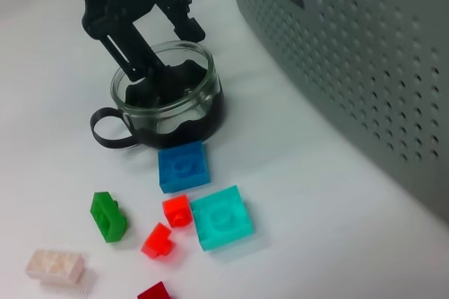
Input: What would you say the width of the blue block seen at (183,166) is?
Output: 3.3 centimeters
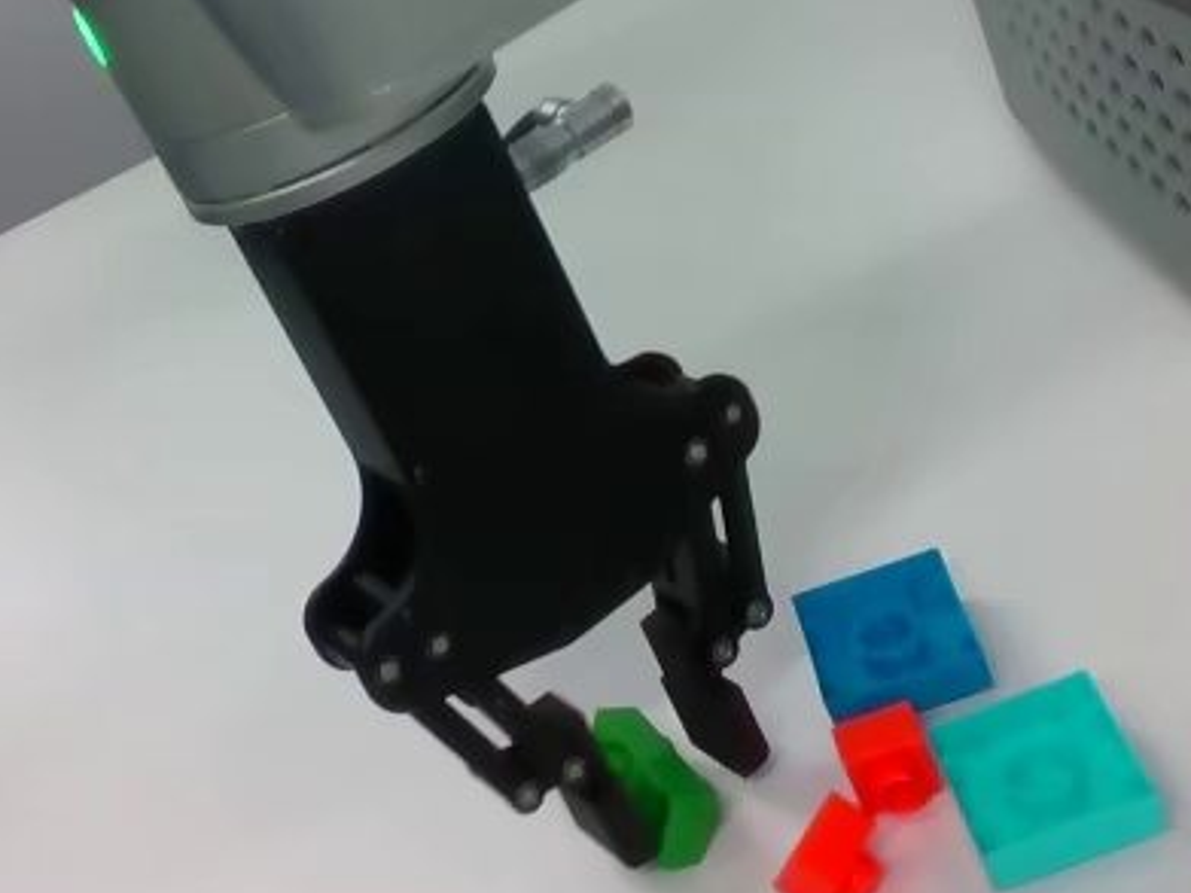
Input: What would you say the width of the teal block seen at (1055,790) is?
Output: 3.1 centimeters
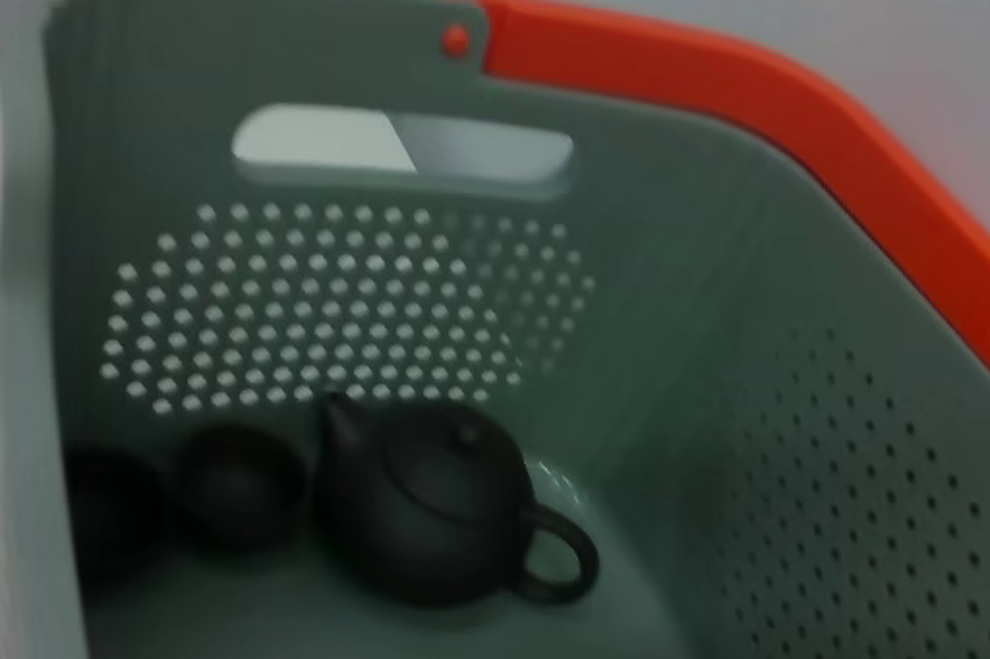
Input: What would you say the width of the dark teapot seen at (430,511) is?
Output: 8.4 centimeters
